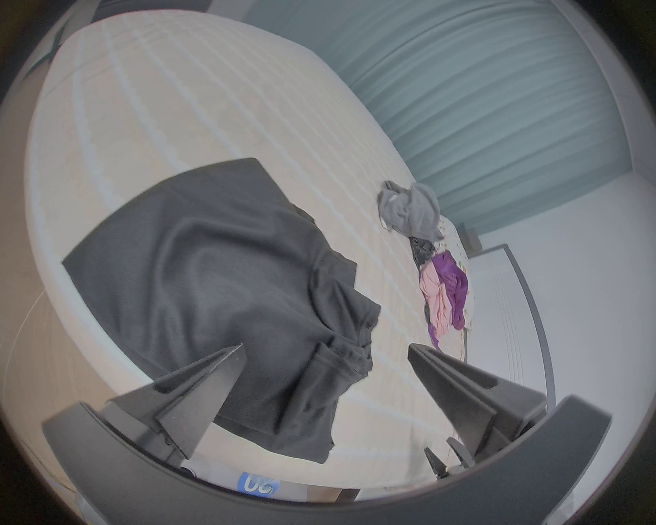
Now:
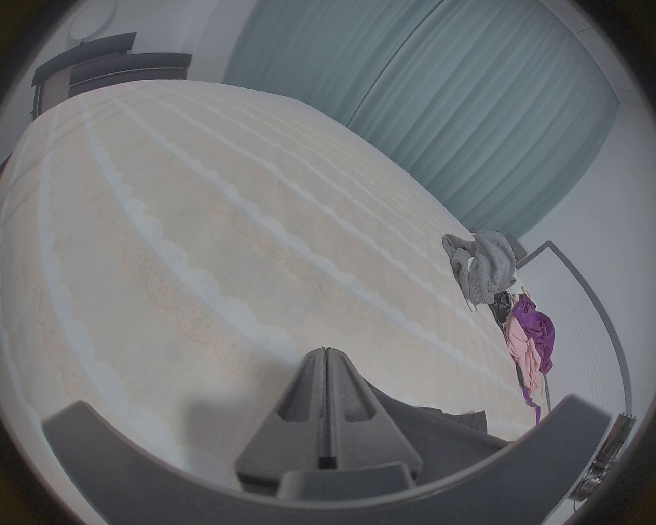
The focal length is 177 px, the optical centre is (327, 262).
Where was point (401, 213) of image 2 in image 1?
[350, 148]
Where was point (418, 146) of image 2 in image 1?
[411, 122]
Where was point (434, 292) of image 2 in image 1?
[345, 190]
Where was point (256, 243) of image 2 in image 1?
[238, 117]
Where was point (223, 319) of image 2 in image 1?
[214, 133]
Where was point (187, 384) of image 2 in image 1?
[192, 144]
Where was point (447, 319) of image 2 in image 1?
[349, 206]
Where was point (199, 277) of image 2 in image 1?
[209, 119]
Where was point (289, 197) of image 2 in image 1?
[264, 107]
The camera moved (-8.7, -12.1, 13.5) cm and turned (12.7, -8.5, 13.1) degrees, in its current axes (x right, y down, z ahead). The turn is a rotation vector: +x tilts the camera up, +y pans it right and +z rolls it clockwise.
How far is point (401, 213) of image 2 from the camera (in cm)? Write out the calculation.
Same point in image 1: (350, 148)
Lens distortion: too large to triangulate
Depth ≈ 35.0 cm
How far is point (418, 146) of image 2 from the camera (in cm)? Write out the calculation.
Same point in image 1: (411, 122)
Lens distortion: too large to triangulate
Depth ≈ 108.6 cm
